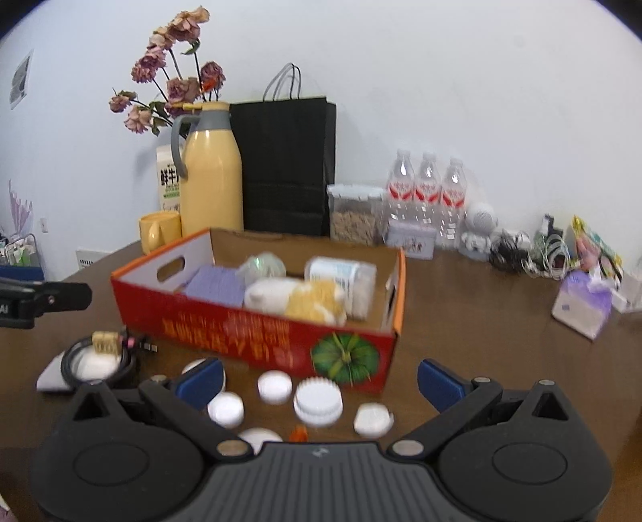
(1) I'd like to know which is nearer the camera: pixel (358,67) or pixel (278,492).
Solution: pixel (278,492)
(2) Which is the more faraway one, pixel (103,115) or pixel (358,95)?
Solution: pixel (103,115)
(3) I want to know how far pixel (398,180) is from pixel (103,115). (Unit: millimeters)
Solution: 1091
(4) Which of the two, pixel (398,180) or pixel (278,242), is further from the camera?
Solution: pixel (398,180)
